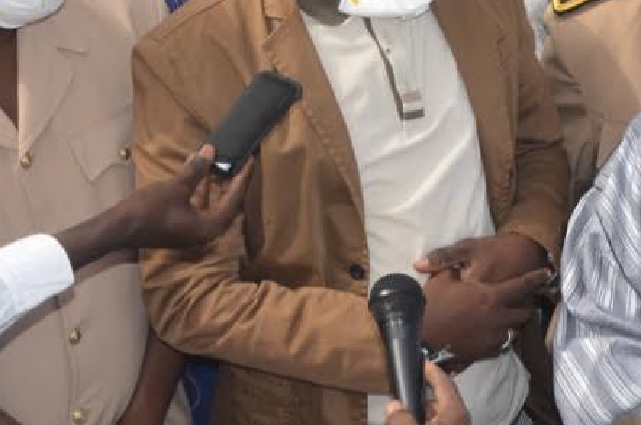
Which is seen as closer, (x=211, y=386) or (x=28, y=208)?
(x=28, y=208)

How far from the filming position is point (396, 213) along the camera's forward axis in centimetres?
272

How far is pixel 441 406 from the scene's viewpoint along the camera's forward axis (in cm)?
215

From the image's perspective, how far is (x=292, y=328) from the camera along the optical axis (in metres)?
2.58

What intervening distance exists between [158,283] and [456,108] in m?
0.71

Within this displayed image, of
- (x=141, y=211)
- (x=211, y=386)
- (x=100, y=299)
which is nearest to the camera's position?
(x=141, y=211)

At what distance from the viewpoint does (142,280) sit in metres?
2.71

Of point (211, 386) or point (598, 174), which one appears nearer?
point (598, 174)

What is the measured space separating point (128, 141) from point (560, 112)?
103 cm

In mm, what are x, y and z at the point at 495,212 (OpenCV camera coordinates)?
(367, -2, 2877)

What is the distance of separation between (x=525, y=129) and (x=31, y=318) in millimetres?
1132

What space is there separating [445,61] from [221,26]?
491mm

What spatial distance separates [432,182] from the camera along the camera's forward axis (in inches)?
108

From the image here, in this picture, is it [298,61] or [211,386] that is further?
[211,386]

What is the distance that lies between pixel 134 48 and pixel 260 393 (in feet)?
2.52

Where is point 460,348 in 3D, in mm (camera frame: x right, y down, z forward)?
(266, 259, 2631)

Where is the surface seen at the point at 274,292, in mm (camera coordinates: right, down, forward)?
(-91, 155, 2628)

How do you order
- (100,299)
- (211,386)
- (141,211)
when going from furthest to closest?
(211,386) → (100,299) → (141,211)

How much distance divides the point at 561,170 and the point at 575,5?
0.41 m

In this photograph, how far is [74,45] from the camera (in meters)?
2.80

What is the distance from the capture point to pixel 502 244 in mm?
2725

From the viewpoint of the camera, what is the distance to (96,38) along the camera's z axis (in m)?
2.84

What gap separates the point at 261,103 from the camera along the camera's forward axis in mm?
2471
